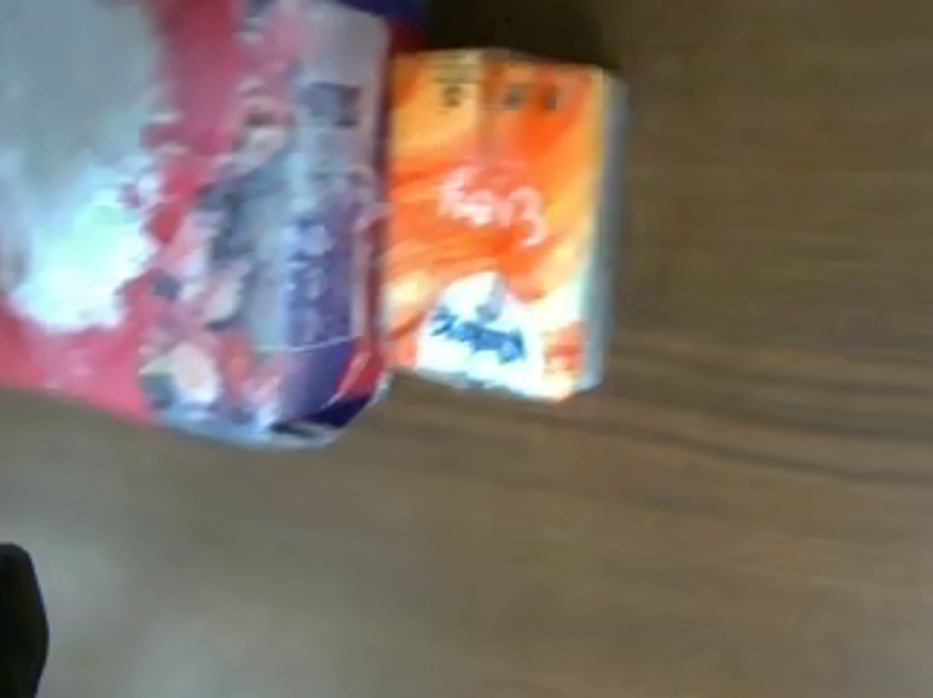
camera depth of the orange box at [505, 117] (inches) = 8
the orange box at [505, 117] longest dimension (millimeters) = 78
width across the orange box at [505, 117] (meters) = 0.05
